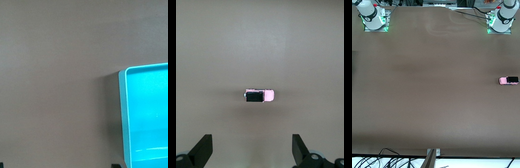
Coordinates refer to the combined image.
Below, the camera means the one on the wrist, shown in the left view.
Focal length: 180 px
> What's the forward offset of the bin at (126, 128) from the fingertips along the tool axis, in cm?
36.0 centimetres.
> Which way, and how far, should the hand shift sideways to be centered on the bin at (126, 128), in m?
Right by 0.175 metres.
